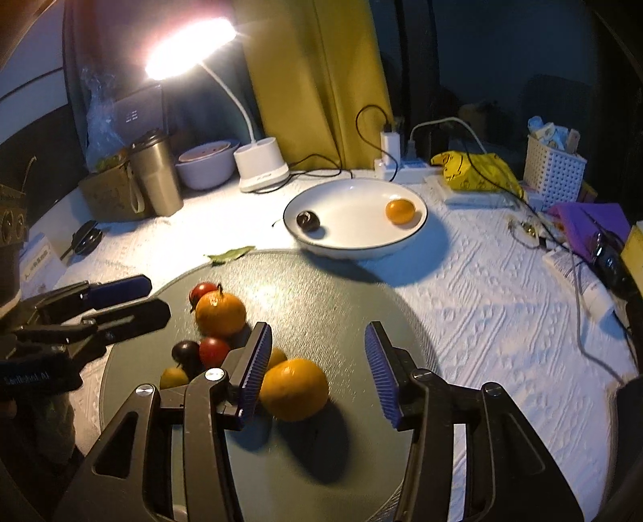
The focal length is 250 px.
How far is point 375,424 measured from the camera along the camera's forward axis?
5.31 inches

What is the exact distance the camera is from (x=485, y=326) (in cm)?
17.5

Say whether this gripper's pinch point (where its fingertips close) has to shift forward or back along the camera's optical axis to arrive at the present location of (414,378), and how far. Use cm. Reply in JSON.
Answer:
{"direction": "back", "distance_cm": 5.5}

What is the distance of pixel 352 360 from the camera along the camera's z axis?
0.175 meters

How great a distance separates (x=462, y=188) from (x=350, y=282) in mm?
238

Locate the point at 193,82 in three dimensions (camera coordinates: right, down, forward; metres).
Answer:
(-0.294, -0.426, 0.415)

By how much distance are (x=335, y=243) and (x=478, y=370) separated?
0.655ft

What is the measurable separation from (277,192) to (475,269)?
0.341 meters

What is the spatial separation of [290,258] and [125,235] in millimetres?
381

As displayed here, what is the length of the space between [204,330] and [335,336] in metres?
0.107

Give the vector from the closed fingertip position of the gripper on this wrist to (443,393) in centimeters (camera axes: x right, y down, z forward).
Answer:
(3.9, 0.5, -6.5)

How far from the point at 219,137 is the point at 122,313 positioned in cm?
55.3

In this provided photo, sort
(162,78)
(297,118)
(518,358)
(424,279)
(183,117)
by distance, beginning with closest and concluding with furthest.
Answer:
(518,358) → (424,279) → (162,78) → (297,118) → (183,117)

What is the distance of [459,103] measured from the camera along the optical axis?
37.8 centimetres

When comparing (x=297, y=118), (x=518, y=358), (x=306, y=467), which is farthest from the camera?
(x=297, y=118)

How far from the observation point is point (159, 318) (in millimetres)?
115

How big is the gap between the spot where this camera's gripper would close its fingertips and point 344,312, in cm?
8.5

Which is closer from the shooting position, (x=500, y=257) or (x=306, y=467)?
(x=306, y=467)

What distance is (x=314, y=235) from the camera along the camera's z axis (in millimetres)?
299

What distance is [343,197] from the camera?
354 mm

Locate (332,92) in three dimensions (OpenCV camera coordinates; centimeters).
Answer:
(2.5, -31.1, 37.6)

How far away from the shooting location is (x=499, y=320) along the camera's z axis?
17.5cm

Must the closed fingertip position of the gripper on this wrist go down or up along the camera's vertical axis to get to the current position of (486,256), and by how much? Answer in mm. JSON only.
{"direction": "up", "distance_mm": 45}

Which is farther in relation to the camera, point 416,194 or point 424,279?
point 416,194

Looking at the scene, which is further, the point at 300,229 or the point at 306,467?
the point at 300,229

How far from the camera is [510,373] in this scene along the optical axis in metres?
0.137

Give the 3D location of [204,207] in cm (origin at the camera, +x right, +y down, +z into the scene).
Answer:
(-21.1, -10.4, 42.1)
